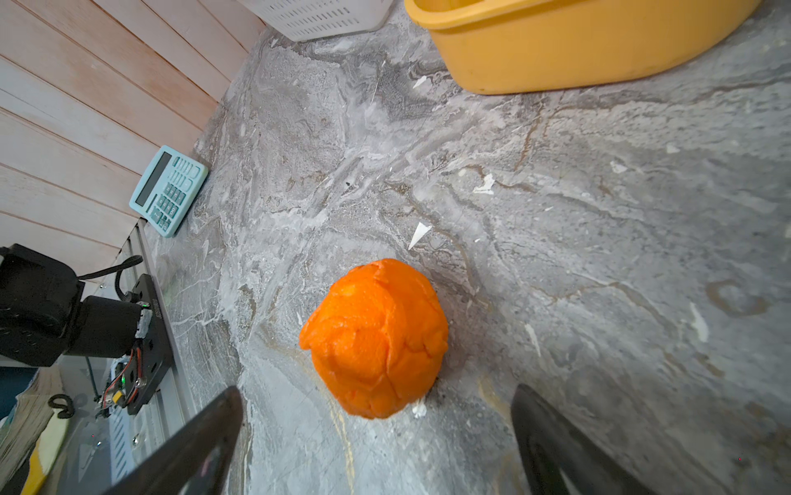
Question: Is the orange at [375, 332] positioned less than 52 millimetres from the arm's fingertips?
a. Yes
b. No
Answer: a

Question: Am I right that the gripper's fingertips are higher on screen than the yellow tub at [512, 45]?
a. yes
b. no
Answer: b

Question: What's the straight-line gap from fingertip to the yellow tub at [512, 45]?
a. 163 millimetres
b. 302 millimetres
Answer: a

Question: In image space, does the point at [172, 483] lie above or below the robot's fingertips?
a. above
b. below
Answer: b

